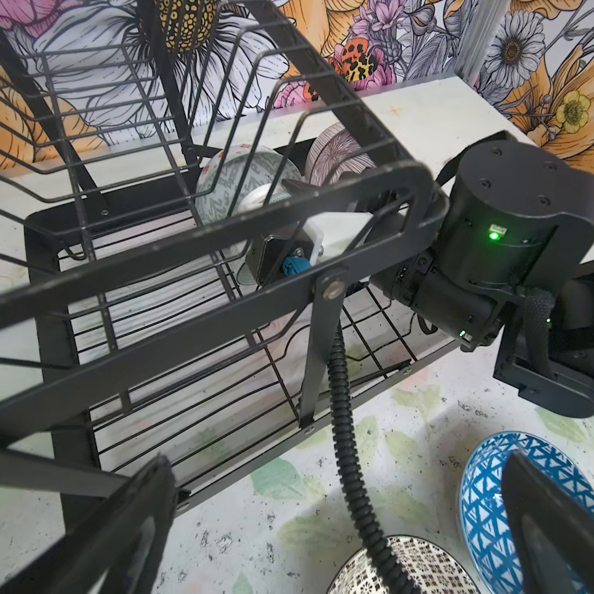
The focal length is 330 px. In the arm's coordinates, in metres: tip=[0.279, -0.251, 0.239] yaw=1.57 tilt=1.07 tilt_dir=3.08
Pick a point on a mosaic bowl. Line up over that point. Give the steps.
Mosaic bowl: pixel (420, 566)
Spot straight below the gripper: (302, 513)
Error right in the image ≈ 0.080 m
Error up in the image ≈ -0.031 m
Image right, in the arm's axes = (cos(yaw), sin(yaw)) = (cos(1.57), sin(1.57)) = (0.001, 1.000)
Image up, in the arm's axes = (-sin(yaw), cos(yaw)) = (-1.000, 0.001)
Move = error right * image right + error up * image up = 0.080 * (0.001, 1.000) + (-0.031) * (-1.000, 0.001) = (0.031, 0.080) m
New position = tip + move = (0.279, -0.251) + (0.031, 0.080) = (0.310, -0.171) m
Distance to move = sqrt(0.031^2 + 0.080^2) = 0.086 m
Lined up already (within 0.02 m)? 0.086 >= 0.02, so no
